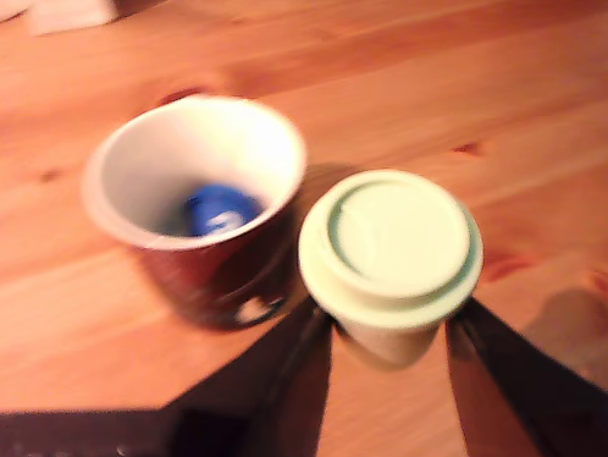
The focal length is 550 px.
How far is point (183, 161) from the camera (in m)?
0.26
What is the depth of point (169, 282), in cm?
22.1
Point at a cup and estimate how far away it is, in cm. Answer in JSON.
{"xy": [195, 202], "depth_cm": 26.8}
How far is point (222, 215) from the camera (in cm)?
25.7
